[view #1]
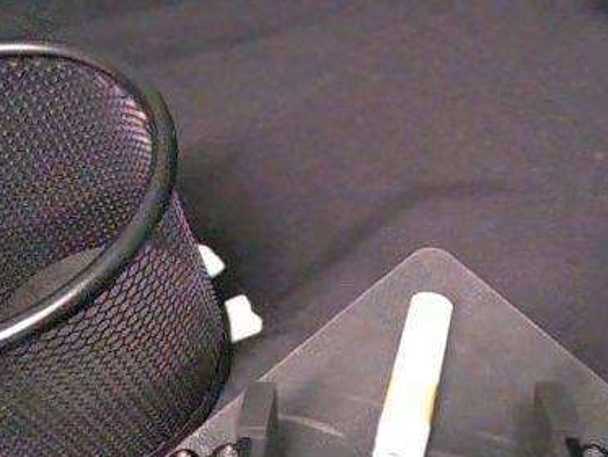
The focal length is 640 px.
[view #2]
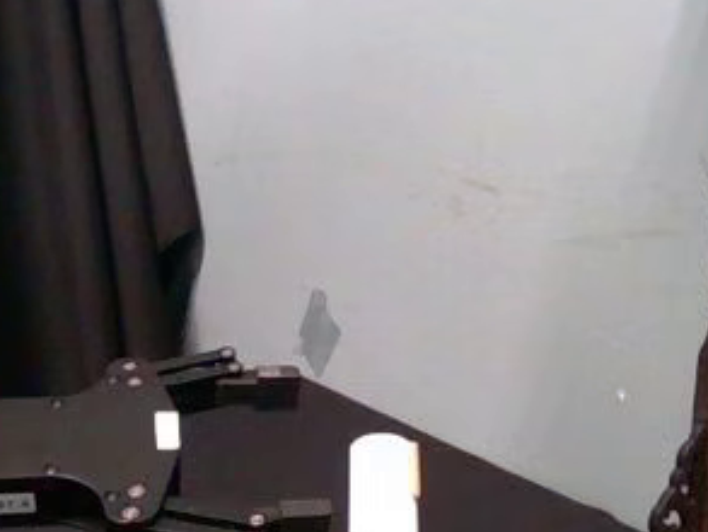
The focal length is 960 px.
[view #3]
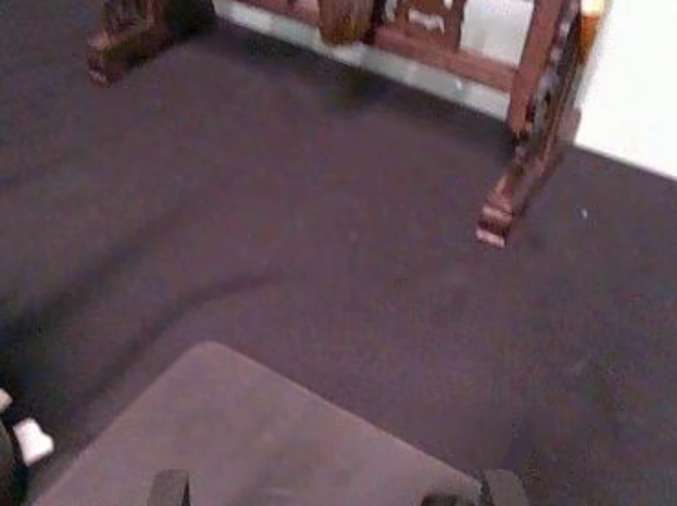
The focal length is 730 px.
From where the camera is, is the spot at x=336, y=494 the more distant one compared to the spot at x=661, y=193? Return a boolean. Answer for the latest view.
false
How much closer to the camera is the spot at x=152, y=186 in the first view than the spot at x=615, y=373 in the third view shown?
14.8 centimeters
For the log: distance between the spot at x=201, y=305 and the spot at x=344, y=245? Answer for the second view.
about 30.5 centimeters
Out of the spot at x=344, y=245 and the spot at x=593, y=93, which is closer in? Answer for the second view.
the spot at x=593, y=93
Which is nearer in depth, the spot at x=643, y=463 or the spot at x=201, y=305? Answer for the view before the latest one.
the spot at x=643, y=463
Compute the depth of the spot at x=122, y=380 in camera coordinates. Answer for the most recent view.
about 27.6 centimeters
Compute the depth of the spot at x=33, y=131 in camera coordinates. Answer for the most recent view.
about 39.3 centimeters
